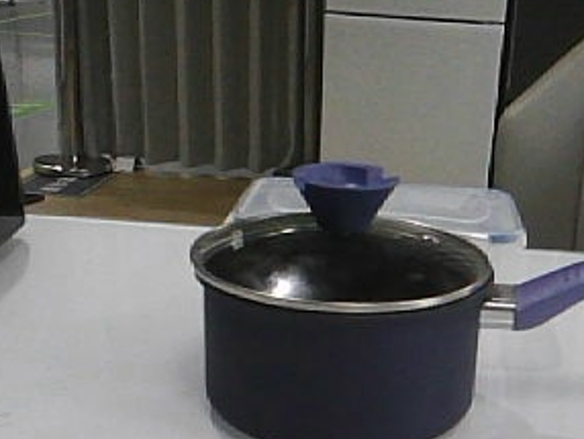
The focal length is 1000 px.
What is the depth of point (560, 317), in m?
0.767
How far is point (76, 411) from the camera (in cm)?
58.4
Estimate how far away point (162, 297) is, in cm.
76.3
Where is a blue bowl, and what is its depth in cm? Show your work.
Location: (346, 194)
Opposite edges: (305, 198), (386, 198)
Apparent size = 386 - 305 = 81 px
Real size ≈ 4.6 cm
Depth = focal length * real size / apparent size = 1000 * 4.6 / 81 = 56.8 cm
